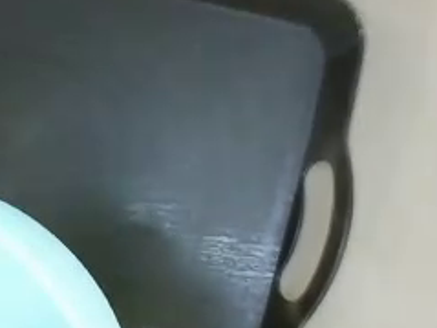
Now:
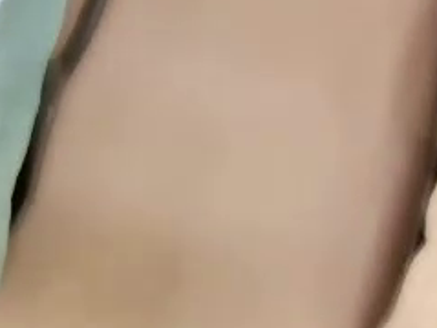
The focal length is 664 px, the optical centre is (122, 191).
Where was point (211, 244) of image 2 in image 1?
out of view
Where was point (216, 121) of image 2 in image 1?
out of view
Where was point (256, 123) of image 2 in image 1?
out of view
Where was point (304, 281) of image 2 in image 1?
out of view
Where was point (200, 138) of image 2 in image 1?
out of view
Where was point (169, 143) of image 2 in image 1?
out of view
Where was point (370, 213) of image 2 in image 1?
out of view
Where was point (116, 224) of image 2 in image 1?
out of view
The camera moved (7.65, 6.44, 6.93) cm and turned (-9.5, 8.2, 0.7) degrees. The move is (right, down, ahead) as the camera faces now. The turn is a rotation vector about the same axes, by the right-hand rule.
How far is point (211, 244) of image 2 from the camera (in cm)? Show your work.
Same point in image 1: out of view, so can't triangulate
Depth ≈ 35.2 cm
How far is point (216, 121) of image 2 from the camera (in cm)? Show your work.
Same point in image 1: out of view, so can't triangulate
Depth ≈ 34.4 cm
